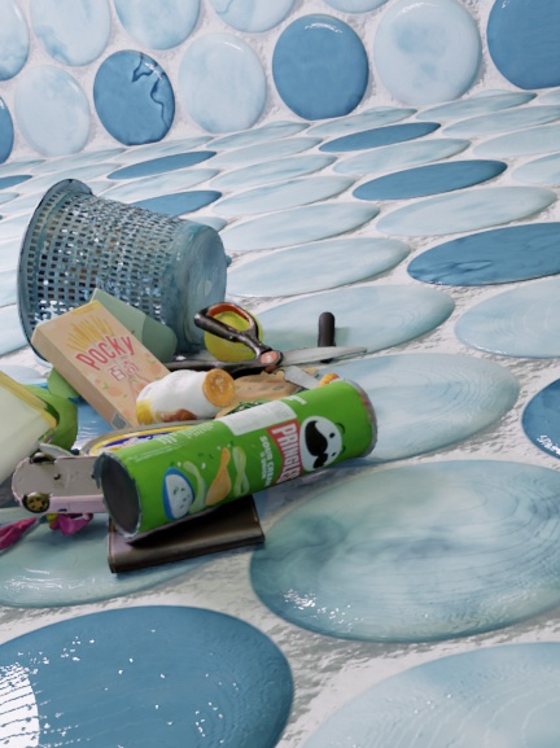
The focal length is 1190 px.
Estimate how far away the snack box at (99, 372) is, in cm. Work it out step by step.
Edge pixels: (39, 323), (138, 423)
Physical span parallel to the image plane ≈ 13.9 cm
Apparent span = √((138 - 39)² + (423 - 323)²) = 141 px
Distance from the camera = focal length · physical span / apparent span = 1190 · 13.9 / 141 = 117.3 cm
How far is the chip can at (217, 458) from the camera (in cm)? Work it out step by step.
Edge pixels: (104, 501), (375, 416)
Physical span parallel to the image plane ≈ 23.1 cm
Apparent span = √((375 - 104)² + (501 - 416)²) = 284 px
Distance from the camera = focal length · physical span / apparent span = 1190 · 23.1 / 284 = 96.8 cm
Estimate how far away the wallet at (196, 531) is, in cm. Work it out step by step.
Edge pixels: (108, 549), (259, 520)
Physical span parallel to the image plane ≈ 12.3 cm
Apparent span = √((259 - 108)² + (549 - 520)²) = 154 px
Distance from the camera = focal length · physical span / apparent span = 1190 · 12.3 / 154 = 95.0 cm
